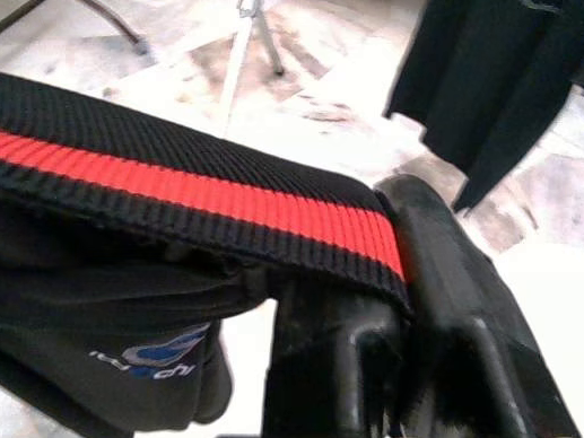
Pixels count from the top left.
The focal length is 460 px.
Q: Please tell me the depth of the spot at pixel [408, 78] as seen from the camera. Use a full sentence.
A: The spot at pixel [408, 78] is at a depth of 33.8 inches.
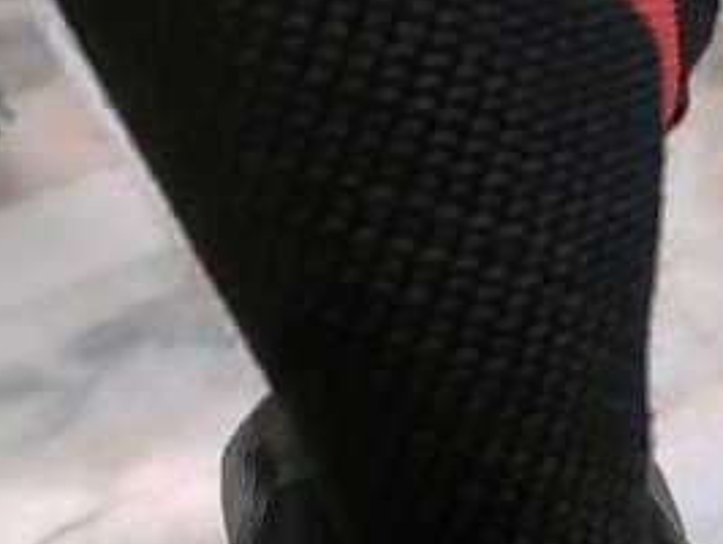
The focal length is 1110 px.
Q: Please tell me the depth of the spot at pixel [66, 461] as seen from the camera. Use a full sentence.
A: The spot at pixel [66, 461] is at a depth of 35.7 inches.
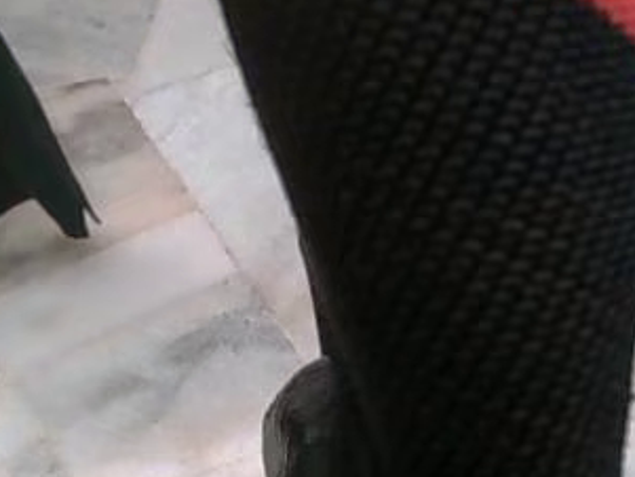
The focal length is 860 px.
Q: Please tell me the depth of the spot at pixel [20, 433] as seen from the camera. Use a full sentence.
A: The spot at pixel [20, 433] is at a depth of 37.3 inches.
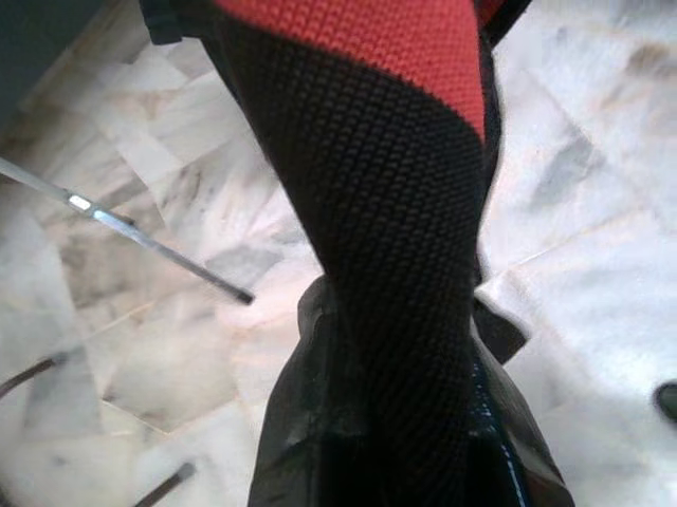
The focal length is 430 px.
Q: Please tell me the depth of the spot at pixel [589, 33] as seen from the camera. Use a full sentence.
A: The spot at pixel [589, 33] is at a depth of 38.3 inches.
